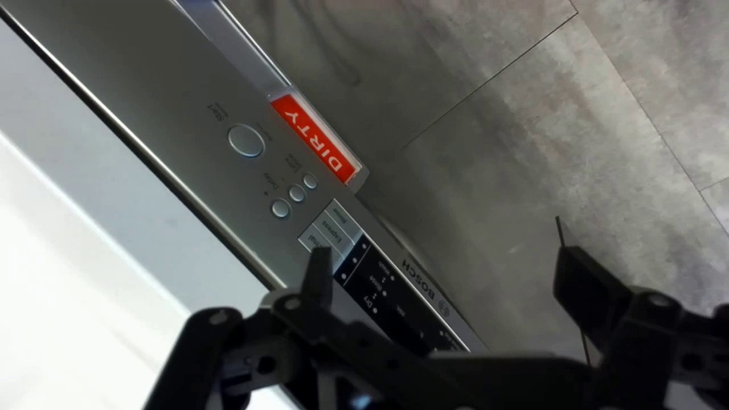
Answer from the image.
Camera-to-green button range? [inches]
Can't see any green button
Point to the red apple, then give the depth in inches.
Red apple not visible
